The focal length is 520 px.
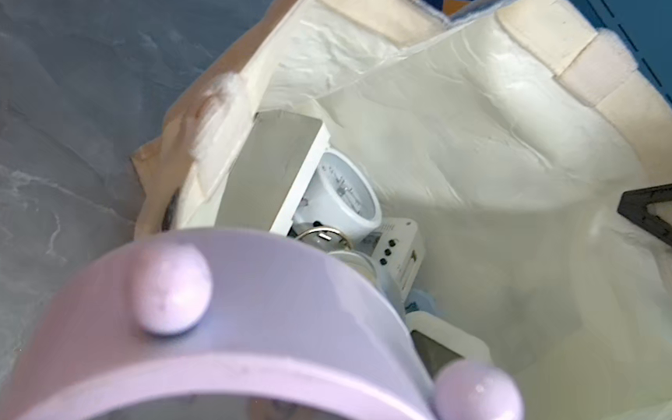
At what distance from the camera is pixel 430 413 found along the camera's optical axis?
0.240 ft

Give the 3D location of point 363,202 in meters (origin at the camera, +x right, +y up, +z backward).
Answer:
(0.018, 0.006, -0.471)

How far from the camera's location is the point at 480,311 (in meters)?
0.467

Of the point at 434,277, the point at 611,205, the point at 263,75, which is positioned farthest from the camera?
the point at 434,277

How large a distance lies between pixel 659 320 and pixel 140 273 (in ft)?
1.224

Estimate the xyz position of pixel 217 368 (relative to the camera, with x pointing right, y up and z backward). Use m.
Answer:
(-0.015, -0.018, -0.061)

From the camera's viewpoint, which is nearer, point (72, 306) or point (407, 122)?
point (72, 306)

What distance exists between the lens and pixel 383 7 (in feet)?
0.844

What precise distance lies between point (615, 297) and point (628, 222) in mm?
53

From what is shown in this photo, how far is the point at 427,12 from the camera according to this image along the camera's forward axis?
0.262 meters

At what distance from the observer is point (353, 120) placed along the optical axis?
1.521 ft

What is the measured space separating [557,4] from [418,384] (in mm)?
302

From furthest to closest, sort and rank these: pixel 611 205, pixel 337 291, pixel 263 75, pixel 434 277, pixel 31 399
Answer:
pixel 434 277
pixel 611 205
pixel 263 75
pixel 337 291
pixel 31 399

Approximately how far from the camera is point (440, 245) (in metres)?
0.490

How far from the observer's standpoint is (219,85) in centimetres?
19.2

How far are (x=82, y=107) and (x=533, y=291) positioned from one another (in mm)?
405

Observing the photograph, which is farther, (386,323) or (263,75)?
(263,75)

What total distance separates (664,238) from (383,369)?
37.7 centimetres

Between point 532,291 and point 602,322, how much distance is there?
59 millimetres

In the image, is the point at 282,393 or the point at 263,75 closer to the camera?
the point at 282,393

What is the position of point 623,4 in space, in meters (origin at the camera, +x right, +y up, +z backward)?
(0.308, 0.215, -0.676)

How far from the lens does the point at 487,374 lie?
0.076 m

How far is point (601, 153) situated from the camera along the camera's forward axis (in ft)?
1.346
